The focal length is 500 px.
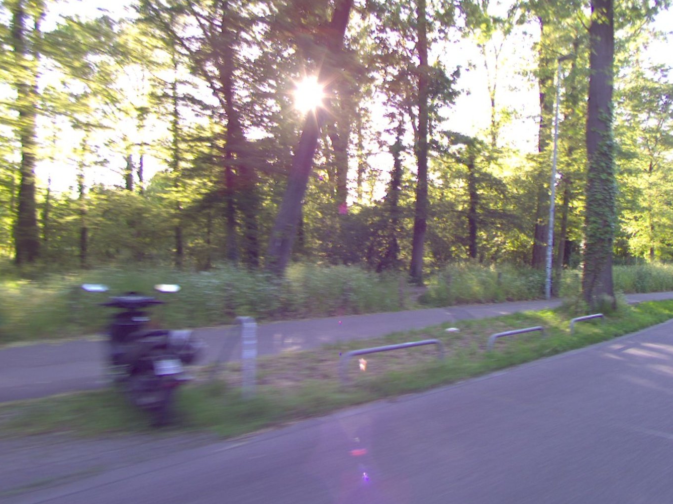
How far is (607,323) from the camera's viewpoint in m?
11.3

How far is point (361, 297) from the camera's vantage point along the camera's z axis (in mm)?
12569

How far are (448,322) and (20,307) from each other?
802cm

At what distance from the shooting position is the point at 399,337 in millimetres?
9180

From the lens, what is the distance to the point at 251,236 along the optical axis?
68.7ft

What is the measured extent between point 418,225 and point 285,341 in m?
13.9

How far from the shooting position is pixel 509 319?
445 inches

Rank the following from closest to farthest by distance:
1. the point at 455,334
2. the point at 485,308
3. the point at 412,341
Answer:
the point at 412,341 < the point at 455,334 < the point at 485,308

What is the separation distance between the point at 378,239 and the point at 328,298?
36.1ft

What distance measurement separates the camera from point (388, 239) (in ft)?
70.3

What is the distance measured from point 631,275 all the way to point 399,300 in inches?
649

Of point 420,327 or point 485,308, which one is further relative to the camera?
point 485,308

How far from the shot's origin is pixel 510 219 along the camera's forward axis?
2513 centimetres

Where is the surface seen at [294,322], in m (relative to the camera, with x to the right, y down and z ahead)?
(-0.88, 1.41, 10.40)

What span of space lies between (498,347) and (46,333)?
7497 mm

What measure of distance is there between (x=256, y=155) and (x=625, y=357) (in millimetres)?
10961

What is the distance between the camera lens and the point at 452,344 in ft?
29.5

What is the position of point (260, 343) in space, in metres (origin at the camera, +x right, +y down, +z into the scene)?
(-1.29, 1.48, 8.36)

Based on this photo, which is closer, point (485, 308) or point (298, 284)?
point (298, 284)

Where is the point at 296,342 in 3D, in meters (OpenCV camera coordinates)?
(-0.68, 1.49, 8.54)

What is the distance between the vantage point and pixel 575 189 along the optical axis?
2026cm

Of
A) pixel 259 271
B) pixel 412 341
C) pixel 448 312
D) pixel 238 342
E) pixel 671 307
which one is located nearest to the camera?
pixel 238 342
